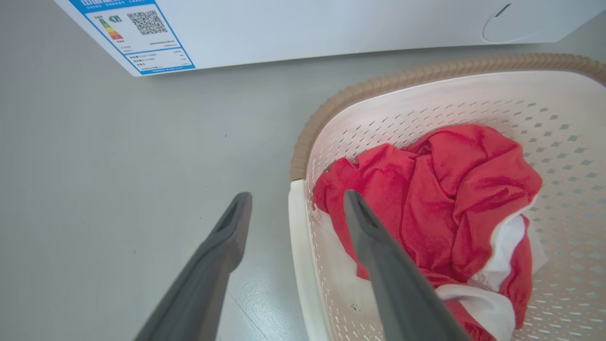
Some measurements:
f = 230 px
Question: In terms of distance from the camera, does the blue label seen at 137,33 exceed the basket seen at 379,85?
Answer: Yes

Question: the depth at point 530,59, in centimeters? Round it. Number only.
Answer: 17

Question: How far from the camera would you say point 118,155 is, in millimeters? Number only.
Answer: 286

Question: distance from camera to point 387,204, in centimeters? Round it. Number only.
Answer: 26

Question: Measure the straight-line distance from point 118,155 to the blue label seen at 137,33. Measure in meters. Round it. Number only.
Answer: 0.15

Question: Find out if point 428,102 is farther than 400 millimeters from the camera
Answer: No

